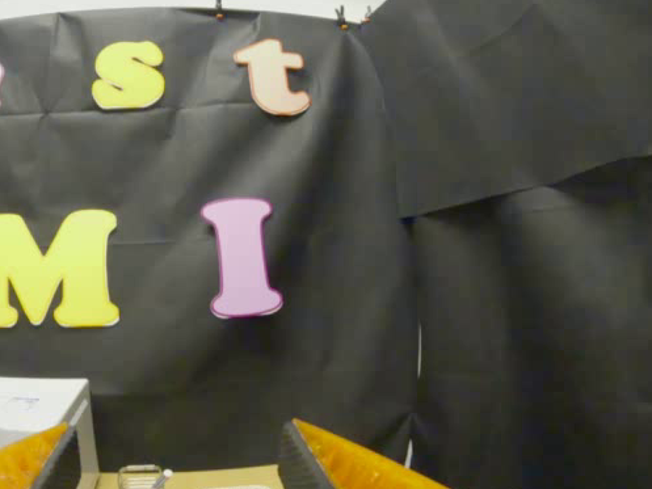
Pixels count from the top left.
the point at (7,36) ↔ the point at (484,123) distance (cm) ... 130.9
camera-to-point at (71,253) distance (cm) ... 85.0
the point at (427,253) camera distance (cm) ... 100.4
